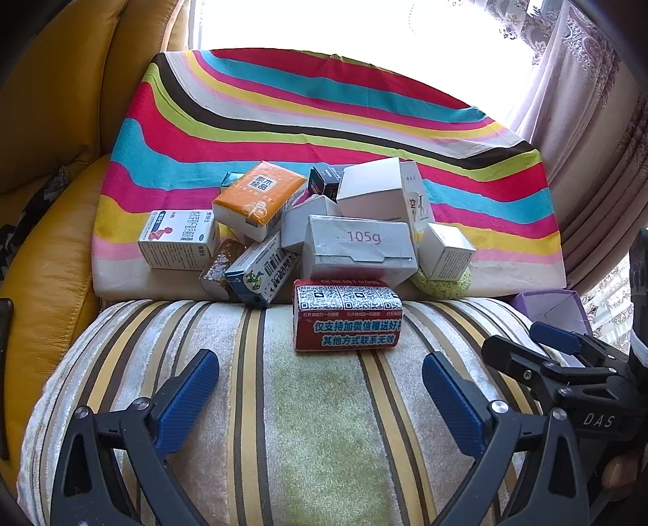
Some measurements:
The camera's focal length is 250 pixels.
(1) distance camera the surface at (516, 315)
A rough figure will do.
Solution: Approximately 182 mm
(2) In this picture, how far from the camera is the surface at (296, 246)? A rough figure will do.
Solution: Approximately 196 mm
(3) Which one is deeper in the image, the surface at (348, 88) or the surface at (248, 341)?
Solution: The surface at (348, 88)
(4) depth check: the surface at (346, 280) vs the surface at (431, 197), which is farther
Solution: The surface at (431, 197)
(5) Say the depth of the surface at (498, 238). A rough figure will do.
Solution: Approximately 349 mm
